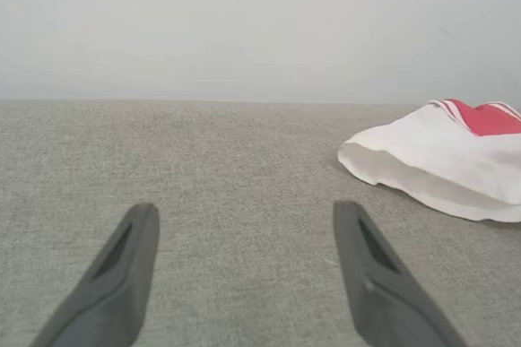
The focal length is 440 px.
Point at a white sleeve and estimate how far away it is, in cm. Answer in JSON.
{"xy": [510, 177], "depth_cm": 22.2}
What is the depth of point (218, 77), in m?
0.497
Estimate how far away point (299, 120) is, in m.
0.302
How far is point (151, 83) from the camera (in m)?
0.484
